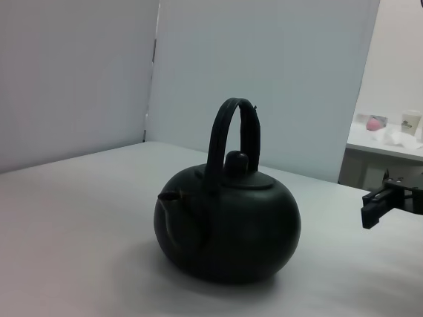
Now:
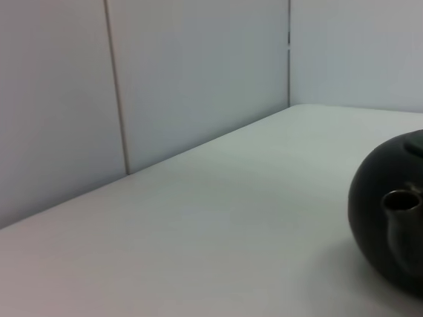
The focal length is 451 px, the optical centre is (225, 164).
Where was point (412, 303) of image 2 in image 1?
[185, 278]
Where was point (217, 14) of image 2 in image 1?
[87, 53]
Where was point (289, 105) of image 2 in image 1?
[143, 140]
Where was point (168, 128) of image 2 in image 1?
[25, 141]
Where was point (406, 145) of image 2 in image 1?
[195, 171]
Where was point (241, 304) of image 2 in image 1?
[61, 273]
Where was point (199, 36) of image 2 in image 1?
[67, 67]
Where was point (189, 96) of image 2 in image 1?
[50, 117]
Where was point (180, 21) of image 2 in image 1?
[51, 52]
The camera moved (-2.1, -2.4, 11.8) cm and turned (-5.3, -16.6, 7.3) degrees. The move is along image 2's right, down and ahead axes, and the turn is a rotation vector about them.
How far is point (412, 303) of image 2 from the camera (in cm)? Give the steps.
Match in image 1: (185, 278)
Lens distortion: small
Corrected for the turn = (185, 278) rotated by (5.3, 16.6, -7.3) degrees = (329, 232)
Shift in x = 329 - 412 = -83 px
Pixels from centre = 329 - 225 = 104 px
Depth = (focal length * move right - pixels from centre * move ahead) / shift = (451 * (-2.1) - 104 * 11.8) / (-83) = (-947.1 - 1227.2) / (-83) = -2174.3 / (-83) = 26.2 cm
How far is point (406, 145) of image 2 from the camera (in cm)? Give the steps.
Match in image 1: (195, 171)
Lens distortion: small
Corrected for the turn = (195, 171) rotated by (5.3, 16.6, -7.3) degrees = (326, 124)
Shift in x = 326 - 406 = -80 px
Pixels from centre = 326 - 225 = 101 px
Depth = (focal length * move right - pixels from centre * move ahead) / shift = (451 * (-2.1) - 101 * 11.8) / (-80) = (-947.1 - 1191.8) / (-80) = -2138.9 / (-80) = 26.7 cm
